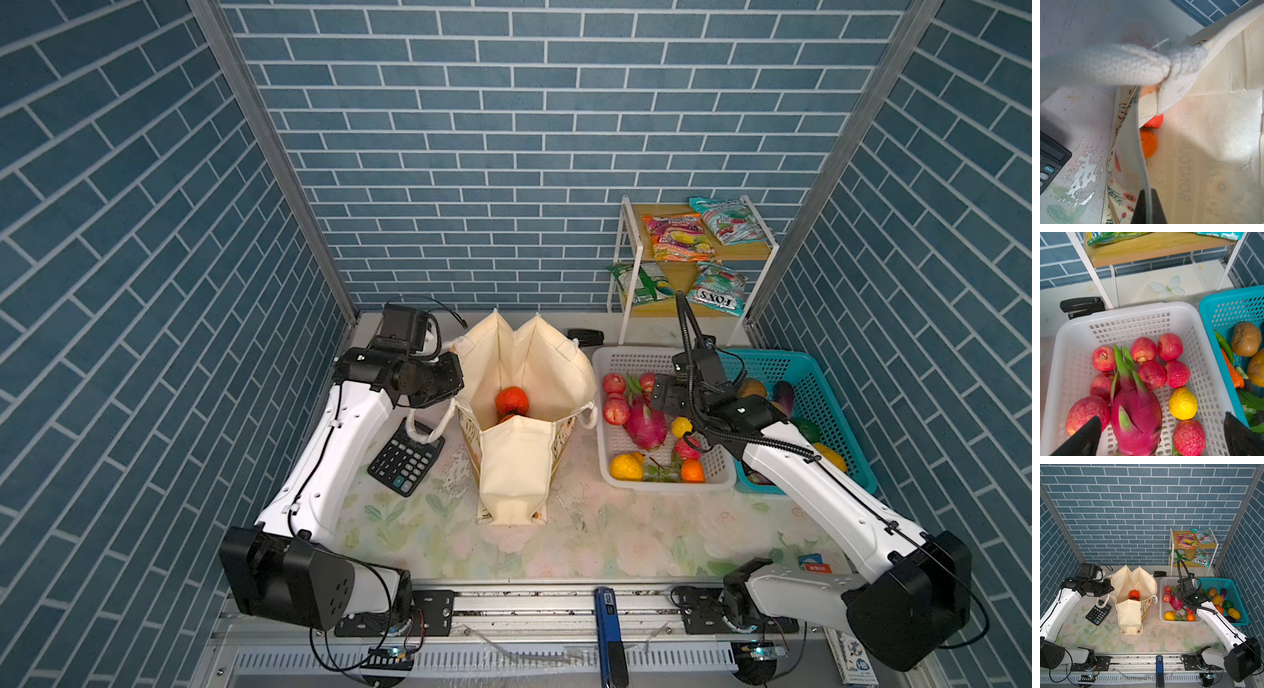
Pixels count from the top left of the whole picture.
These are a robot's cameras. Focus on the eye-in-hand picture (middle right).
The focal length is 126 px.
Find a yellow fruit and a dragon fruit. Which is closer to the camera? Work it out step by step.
Yellow fruit: pixel (1182, 403), depth ≈ 22.6 cm
Dragon fruit: pixel (1136, 414), depth ≈ 19.0 cm
Depths: 19.0 < 22.6
Closer to the camera: dragon fruit
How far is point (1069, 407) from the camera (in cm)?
20.6
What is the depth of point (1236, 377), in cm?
24.0
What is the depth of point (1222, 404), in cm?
18.8
